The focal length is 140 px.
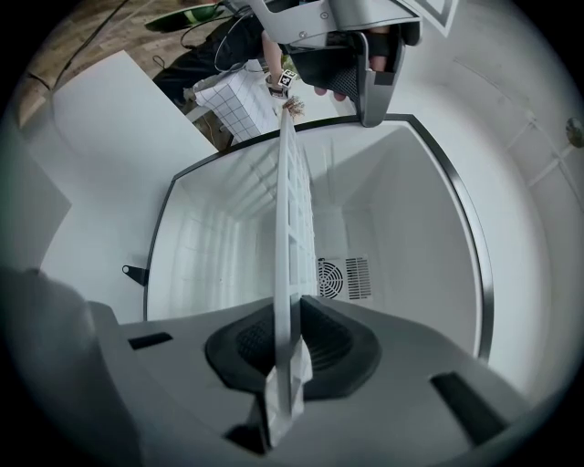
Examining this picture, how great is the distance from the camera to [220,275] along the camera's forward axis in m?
0.29

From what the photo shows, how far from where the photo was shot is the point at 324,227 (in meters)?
0.33

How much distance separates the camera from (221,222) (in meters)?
0.31

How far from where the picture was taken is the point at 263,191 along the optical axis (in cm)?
25.6

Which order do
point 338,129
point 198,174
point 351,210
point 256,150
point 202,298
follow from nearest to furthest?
point 338,129, point 256,150, point 198,174, point 202,298, point 351,210

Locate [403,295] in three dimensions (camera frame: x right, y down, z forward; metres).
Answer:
(0.185, 0.111, 0.185)

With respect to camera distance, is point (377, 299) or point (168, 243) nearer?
point (168, 243)

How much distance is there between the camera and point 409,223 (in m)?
0.17

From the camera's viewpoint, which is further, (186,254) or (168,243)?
(186,254)

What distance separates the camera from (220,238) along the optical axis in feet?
1.00

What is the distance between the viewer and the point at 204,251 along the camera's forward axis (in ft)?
0.89

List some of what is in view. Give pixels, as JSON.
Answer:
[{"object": "shelf", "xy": [289, 227]}]

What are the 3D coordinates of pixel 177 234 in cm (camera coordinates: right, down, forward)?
(-22.6, 0.8, 22.0)

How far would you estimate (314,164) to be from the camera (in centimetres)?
21.0

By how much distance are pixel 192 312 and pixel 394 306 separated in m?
0.40

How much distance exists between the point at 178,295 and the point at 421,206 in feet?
1.38

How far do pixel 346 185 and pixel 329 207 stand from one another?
8.5 centimetres

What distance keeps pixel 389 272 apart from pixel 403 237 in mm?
87
